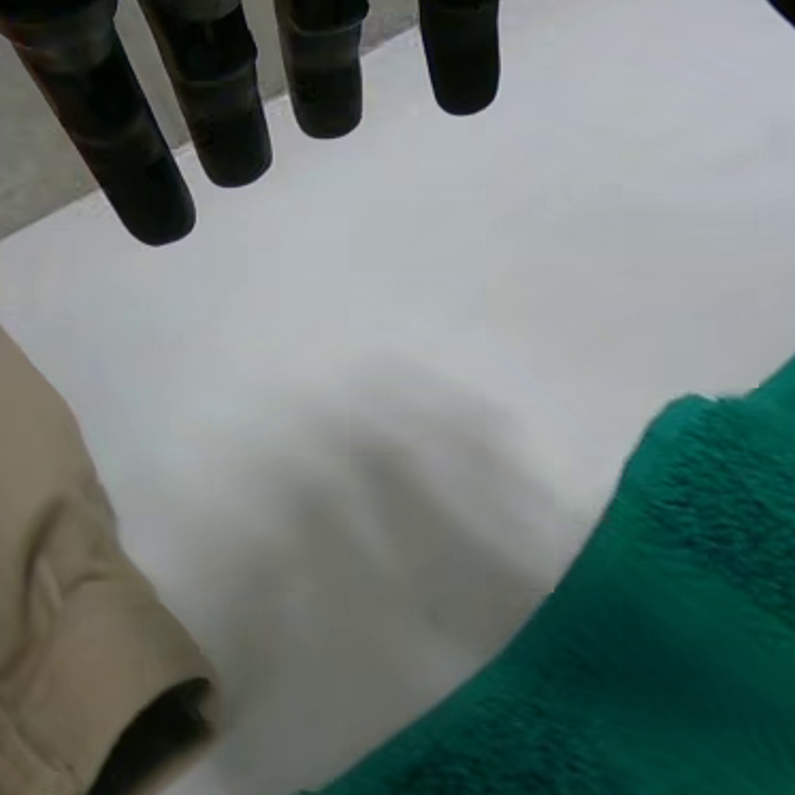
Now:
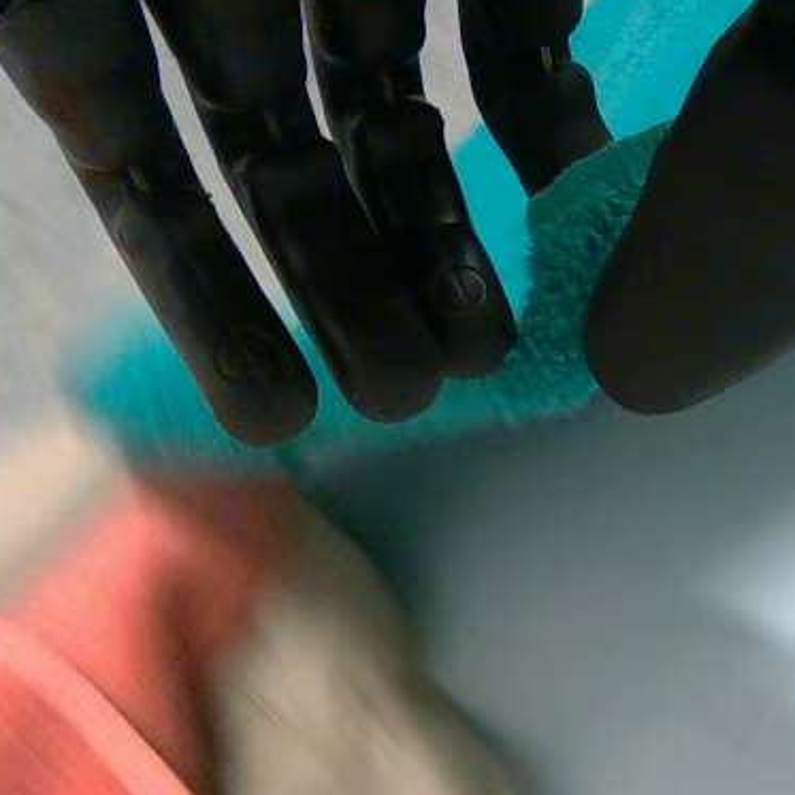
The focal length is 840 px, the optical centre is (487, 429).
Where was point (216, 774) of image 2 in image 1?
out of view
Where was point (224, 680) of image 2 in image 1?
out of view
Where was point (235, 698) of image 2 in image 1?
out of view
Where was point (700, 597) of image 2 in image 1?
[449, 509]
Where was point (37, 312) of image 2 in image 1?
out of view
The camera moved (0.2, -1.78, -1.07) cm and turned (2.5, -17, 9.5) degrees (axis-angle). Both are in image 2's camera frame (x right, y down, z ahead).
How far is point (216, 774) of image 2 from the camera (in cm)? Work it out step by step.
Match in image 1: out of view, so can't triangulate
Estimated depth ≈ 24.2 cm
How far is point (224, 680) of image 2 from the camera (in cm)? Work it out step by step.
Match in image 1: out of view, so can't triangulate
Estimated depth ≈ 24.9 cm
